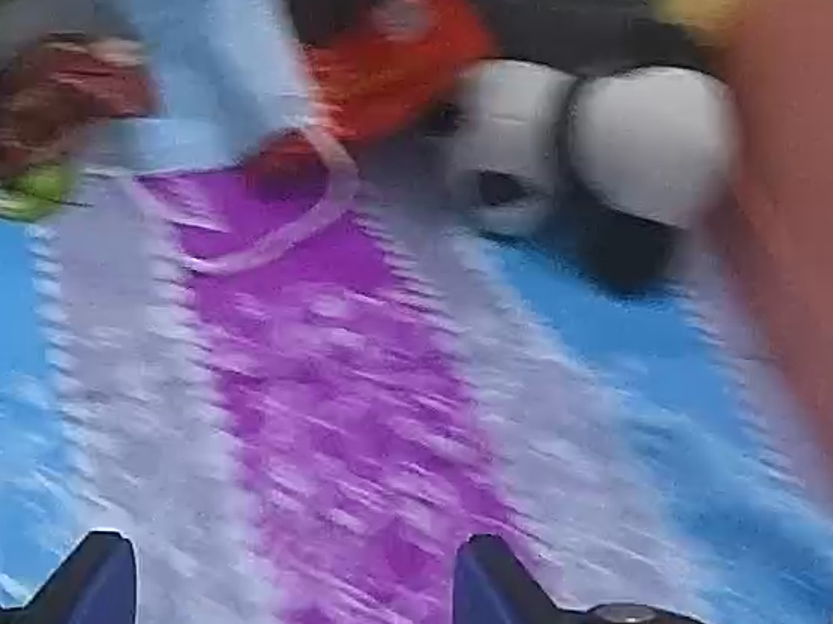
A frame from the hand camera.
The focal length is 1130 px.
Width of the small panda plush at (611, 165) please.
Somewhere near 2.8 in.

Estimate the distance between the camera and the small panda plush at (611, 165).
Around 14.8 in.

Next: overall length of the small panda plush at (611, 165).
Looks like 4.0 in.

